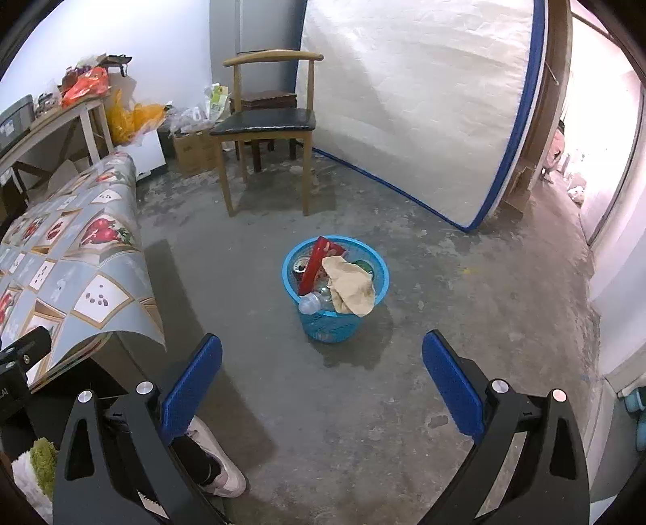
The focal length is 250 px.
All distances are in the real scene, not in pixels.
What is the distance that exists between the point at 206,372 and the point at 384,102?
1.37 m

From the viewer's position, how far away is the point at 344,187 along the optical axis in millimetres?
1276

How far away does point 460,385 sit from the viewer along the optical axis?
7.3cm

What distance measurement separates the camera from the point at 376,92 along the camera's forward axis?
1054 millimetres

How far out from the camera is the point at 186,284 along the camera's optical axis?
2.596 feet

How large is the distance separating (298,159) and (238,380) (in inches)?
54.07

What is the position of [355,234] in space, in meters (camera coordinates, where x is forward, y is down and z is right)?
(1.009, -0.133, 0.146)

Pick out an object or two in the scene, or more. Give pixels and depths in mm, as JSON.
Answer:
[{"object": "floor", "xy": [464, 323], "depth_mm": 727}, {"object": "trash", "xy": [347, 283], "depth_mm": 501}, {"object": "chair", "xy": [267, 121], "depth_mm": 831}]

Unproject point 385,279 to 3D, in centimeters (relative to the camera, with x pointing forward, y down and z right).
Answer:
(57.0, 2.8, 15.4)

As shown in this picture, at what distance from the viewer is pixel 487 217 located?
47.86 inches

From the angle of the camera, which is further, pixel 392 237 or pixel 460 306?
pixel 392 237

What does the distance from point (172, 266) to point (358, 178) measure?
108.3cm

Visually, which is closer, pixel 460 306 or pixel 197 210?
pixel 460 306

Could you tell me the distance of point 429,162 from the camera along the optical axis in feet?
3.46

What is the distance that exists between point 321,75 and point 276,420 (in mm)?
1745

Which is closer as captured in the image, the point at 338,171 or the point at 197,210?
the point at 197,210

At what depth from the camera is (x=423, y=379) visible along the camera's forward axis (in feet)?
1.98

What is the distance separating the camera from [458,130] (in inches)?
33.83
